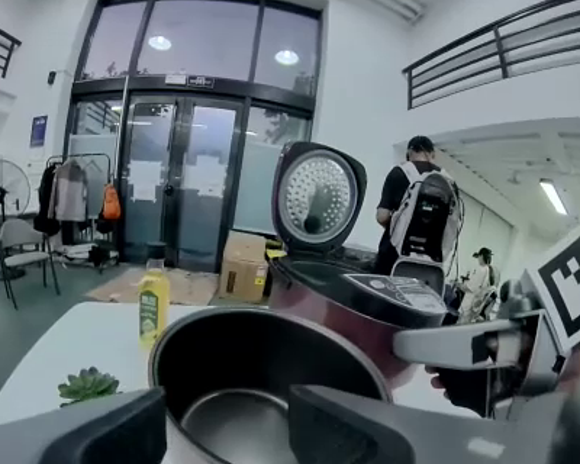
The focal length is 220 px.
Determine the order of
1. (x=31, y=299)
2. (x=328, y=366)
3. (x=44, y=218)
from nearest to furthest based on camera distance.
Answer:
(x=328, y=366) < (x=31, y=299) < (x=44, y=218)

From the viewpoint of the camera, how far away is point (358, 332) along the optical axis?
0.938 ft

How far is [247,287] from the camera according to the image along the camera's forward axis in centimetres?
226.5

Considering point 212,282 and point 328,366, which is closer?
point 328,366

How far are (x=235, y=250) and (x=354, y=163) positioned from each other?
2075 mm

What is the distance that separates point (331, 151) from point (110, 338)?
65.2 centimetres

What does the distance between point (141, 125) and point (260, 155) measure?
1.651 m

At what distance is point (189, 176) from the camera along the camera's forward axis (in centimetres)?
272.9

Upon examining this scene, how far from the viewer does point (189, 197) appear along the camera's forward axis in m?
2.762

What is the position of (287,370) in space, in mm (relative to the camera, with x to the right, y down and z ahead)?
(6, 195, 276)

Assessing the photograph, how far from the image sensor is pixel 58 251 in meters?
1.943

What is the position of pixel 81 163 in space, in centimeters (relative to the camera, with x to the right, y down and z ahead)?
(-254.2, -107.2, 203.7)

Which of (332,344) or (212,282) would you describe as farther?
(212,282)

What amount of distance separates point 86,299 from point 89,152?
2163 millimetres

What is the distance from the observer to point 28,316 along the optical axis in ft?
2.794

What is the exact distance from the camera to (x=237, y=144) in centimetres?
286.5

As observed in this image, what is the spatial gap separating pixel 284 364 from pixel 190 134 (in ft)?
10.137

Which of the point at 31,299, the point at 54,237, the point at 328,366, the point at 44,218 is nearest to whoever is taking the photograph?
the point at 328,366

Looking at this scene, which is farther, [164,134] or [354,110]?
[354,110]

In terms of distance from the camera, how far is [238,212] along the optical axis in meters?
2.999

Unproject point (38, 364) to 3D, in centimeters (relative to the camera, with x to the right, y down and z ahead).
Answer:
(-40.9, 20.3, 16.2)

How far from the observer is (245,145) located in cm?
292.1

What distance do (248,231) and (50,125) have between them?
10.390 feet
